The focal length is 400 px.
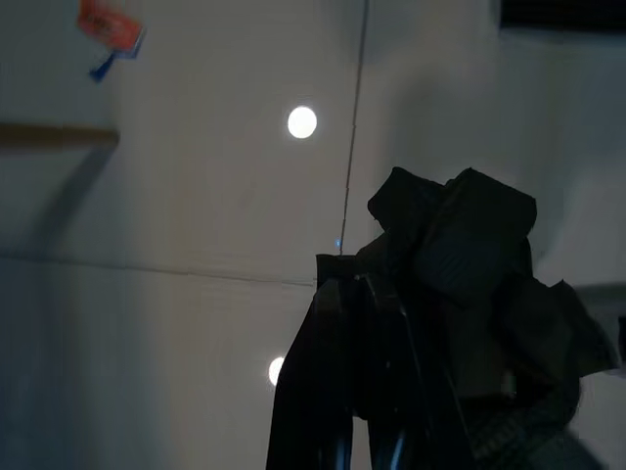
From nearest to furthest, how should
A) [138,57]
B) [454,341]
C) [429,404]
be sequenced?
[429,404], [454,341], [138,57]

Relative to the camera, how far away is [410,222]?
0.12m

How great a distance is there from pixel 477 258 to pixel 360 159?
61.9 cm

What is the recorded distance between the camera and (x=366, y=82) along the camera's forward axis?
0.70 m

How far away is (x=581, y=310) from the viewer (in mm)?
108

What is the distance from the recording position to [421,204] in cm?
12.1

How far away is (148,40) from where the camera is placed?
2.294 feet

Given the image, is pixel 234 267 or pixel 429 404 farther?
pixel 234 267

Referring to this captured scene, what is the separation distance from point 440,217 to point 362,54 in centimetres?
66.5

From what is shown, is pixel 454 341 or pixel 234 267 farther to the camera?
pixel 234 267

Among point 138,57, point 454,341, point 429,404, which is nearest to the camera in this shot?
point 429,404

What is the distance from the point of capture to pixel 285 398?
0.07 metres

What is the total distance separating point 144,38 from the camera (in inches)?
27.52

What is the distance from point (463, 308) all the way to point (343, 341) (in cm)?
4.6

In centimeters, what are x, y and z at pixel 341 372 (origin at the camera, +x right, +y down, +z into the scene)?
(0.4, 2.4, 6.9)

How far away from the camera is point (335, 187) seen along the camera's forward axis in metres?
0.71

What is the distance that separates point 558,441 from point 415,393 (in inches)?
1.98

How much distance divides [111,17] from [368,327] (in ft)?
2.68

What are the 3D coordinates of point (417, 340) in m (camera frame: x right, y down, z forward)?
(0.019, 0.020, 0.075)

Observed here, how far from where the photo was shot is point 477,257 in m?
0.11

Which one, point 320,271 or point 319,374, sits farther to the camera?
point 320,271

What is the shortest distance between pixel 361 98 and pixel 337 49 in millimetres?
96

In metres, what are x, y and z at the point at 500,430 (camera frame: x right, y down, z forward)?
(0.046, 0.049, 0.098)
